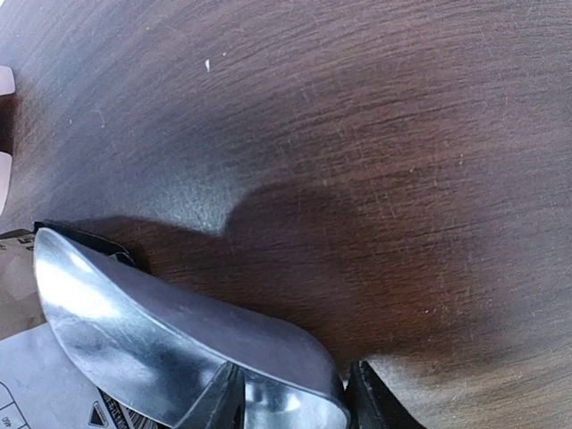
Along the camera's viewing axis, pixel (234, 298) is 118 mm out.
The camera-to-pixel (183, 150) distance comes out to 119 mm.
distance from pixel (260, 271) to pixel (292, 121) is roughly 56 mm
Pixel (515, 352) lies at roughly 83 mm from the camera.
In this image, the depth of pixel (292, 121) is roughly 103 mm.
